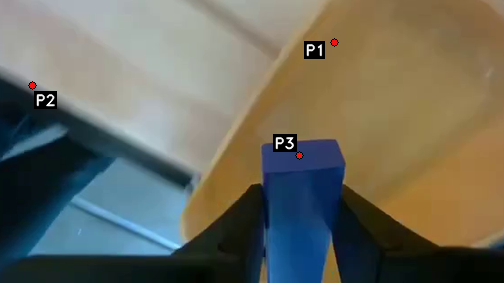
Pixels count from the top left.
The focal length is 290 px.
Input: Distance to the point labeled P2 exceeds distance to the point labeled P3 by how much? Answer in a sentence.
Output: The point labeled P2 sits 9.3 cm further back.
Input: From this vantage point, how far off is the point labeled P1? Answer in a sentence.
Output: It's 13.7 cm away.
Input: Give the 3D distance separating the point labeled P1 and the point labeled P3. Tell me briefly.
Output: 7.3 cm or so.
